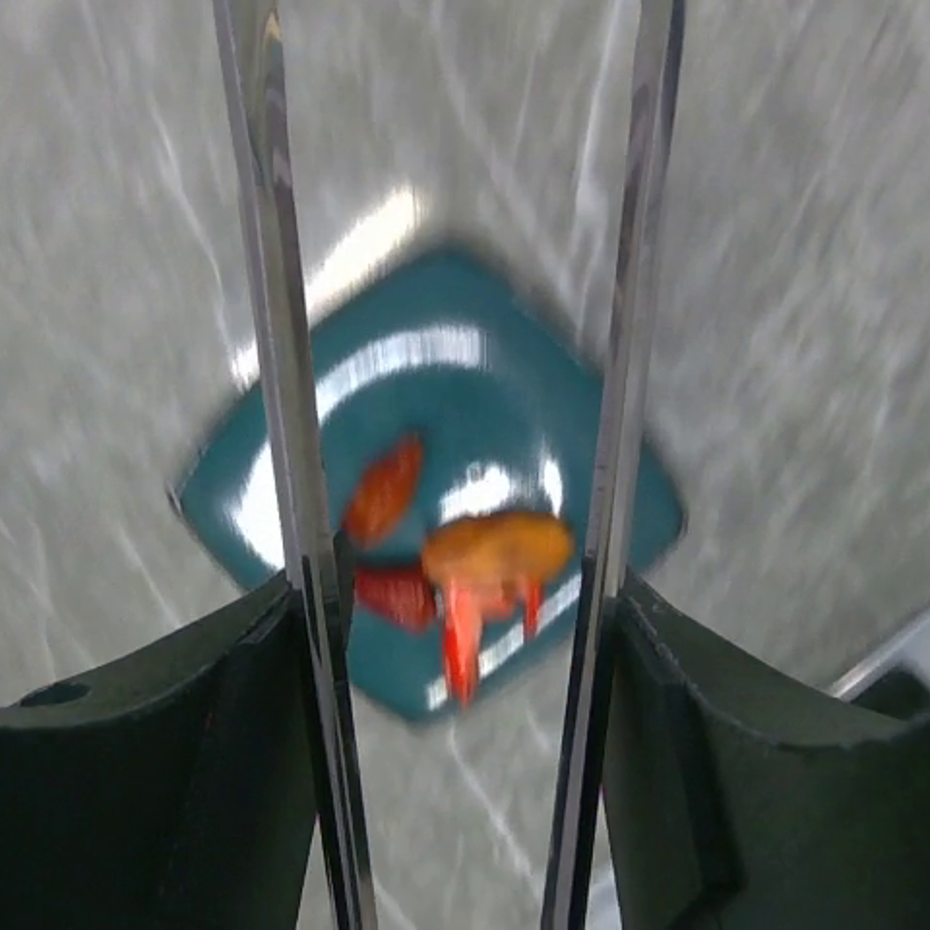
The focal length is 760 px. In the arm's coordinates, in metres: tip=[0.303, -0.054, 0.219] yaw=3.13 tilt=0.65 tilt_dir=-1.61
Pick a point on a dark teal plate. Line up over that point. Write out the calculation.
Dark teal plate: at (436, 353)
Going straight down, the gripper lands at: (480, 412)
Gap right in the picture ≈ -0.018 m
Gap up in the picture ≈ 0.026 m
Picture right, in the arm's axes = (cos(yaw), sin(yaw)) = (cos(3.13), sin(3.13)) = (-1.000, 0.012)
Picture up, in the arm's axes = (-sin(yaw), cos(yaw)) = (-0.012, -1.000)
Move = gap right × picture right + gap up × picture up = -0.018 × (-1.000, 0.012) + 0.026 × (-0.012, -1.000) = (0.018, -0.026) m
Target = tip + move = (0.303, -0.054) + (0.018, -0.026) = (0.321, -0.080) m
Distance to move = √(0.018² + (-0.026)²) = 0.032 m
Already lined up (within 0.02 m)? 0.032 ≥ 0.02, so no
